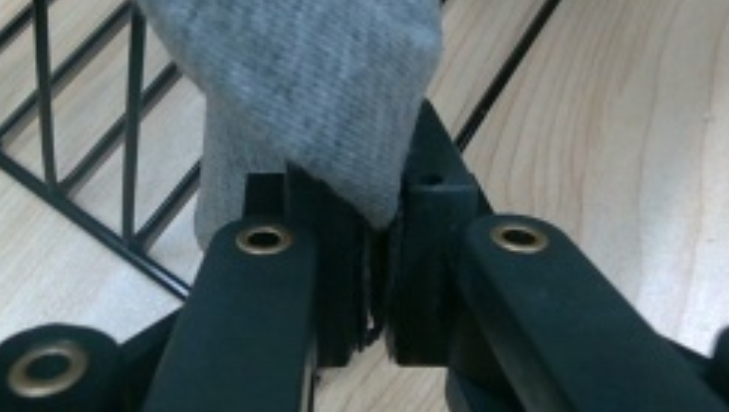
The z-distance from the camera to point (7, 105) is 20 cm.
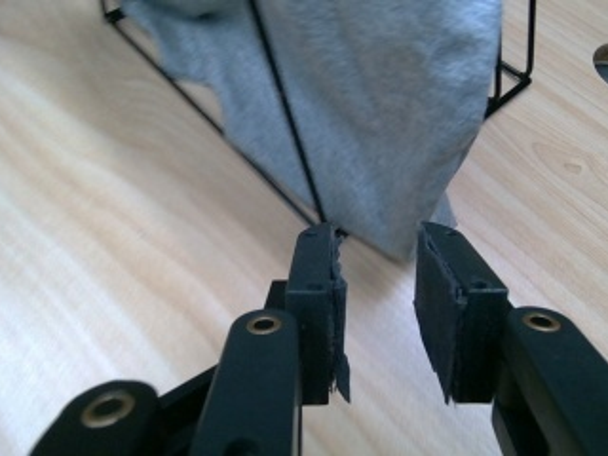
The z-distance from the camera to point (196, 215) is 19 cm.
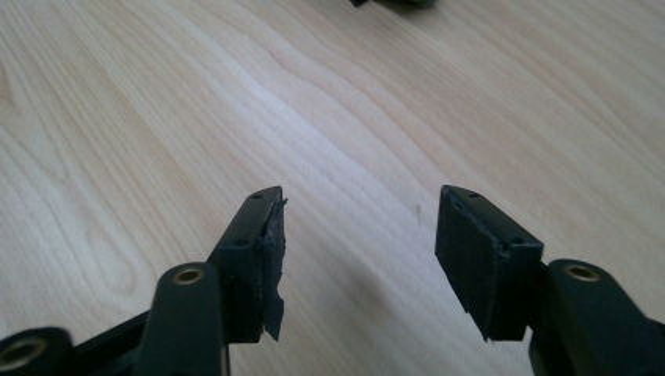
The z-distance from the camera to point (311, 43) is 18 cm.
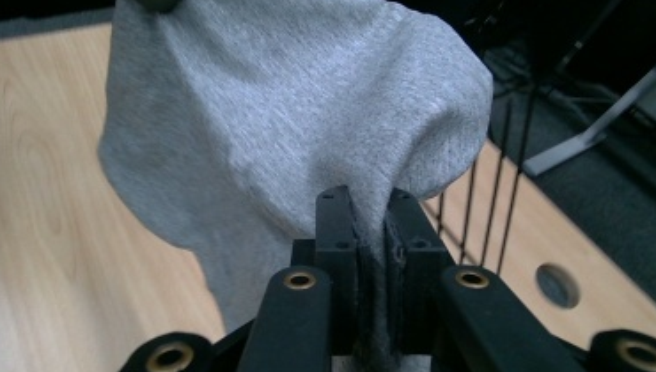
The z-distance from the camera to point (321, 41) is 17 cm.
